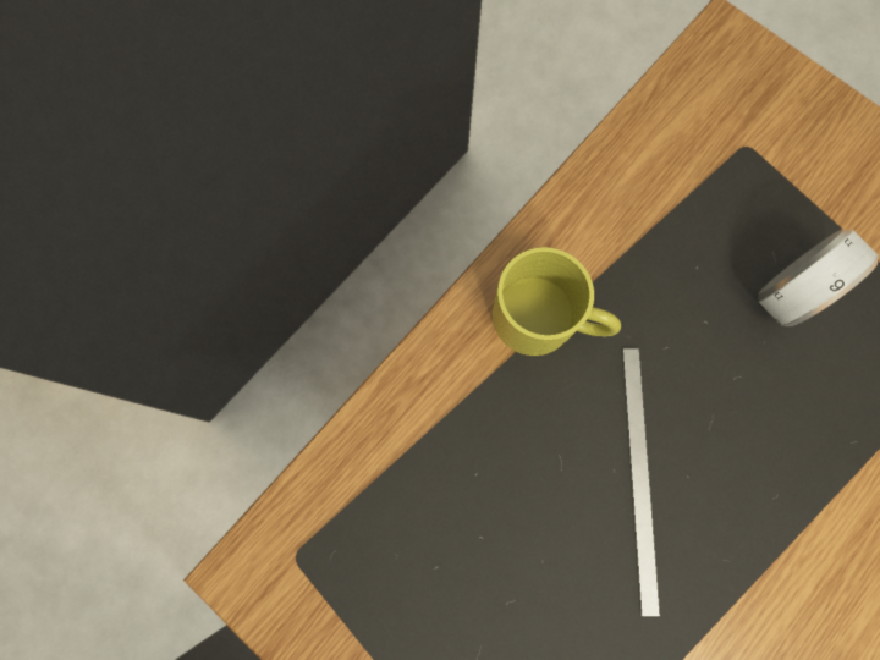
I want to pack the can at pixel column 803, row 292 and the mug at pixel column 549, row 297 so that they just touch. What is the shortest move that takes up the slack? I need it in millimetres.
119 mm.
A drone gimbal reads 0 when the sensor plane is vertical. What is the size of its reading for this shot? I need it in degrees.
77°.
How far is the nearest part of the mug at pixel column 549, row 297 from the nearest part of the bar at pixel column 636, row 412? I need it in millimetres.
27 mm.
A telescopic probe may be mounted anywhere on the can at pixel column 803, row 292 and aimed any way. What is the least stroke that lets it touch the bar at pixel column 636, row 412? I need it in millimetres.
103 mm.
